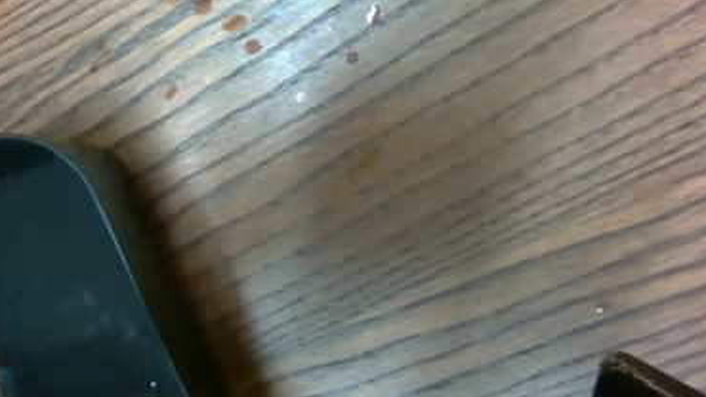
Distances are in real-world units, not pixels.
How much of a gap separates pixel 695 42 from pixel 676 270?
6.9 centimetres

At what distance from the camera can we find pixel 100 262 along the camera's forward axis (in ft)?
0.653

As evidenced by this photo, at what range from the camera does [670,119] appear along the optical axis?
0.630 feet

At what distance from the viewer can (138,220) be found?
0.629 ft

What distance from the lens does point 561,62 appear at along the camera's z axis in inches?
7.44

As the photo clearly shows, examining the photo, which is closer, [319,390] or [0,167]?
[0,167]

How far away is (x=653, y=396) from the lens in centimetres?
8.5

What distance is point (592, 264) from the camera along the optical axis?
0.659ft

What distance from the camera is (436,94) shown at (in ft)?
0.626

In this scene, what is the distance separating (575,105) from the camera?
0.628ft

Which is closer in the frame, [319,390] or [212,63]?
[212,63]

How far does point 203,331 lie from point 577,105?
0.138 m

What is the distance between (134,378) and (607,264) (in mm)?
158

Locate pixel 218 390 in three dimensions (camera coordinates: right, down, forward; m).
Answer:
(-0.045, 0.063, 0.206)

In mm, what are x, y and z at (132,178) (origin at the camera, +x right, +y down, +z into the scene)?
(-72, -6, 196)

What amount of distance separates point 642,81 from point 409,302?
97 mm

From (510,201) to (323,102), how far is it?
65 mm

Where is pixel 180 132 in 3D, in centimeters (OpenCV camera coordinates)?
(-5.5, -2.1, 19.3)

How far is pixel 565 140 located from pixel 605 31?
0.034 meters

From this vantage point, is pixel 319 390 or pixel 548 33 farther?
pixel 319 390

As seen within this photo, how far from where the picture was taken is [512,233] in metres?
0.199
